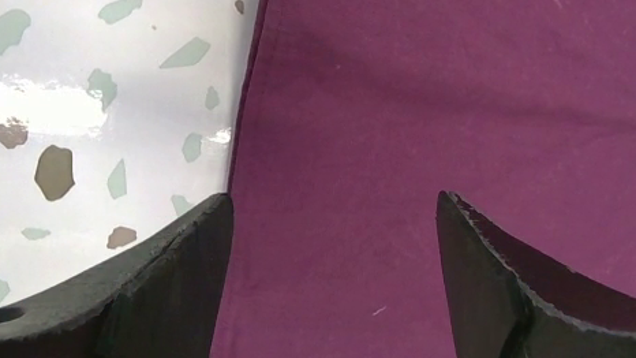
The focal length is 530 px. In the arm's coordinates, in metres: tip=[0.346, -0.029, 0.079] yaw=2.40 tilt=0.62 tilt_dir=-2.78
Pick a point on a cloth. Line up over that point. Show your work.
Cloth: at (487, 32)
Where the gripper would land: (290, 126)
Gap right in the picture: about 0.084 m
Gap up in the picture: about 0.034 m
Picture right, in the arm's axes = (cos(yaw), sin(yaw)) = (cos(2.40), sin(2.40)) = (-0.737, 0.675)
Picture up, in the arm's axes = (-sin(yaw), cos(yaw)) = (-0.675, -0.737)
Move = gap right * picture right + gap up * picture up = 0.084 * (-0.737, 0.675) + 0.034 * (-0.675, -0.737) = (-0.085, 0.032) m
Target = tip + move = (0.346, -0.029) + (-0.085, 0.032) = (0.261, 0.003) m
Length of the move = sqrt((-0.085)^2 + 0.032^2) = 0.091 m
Lined up before moving (within 0.02 m)? 0.091 >= 0.02, so no
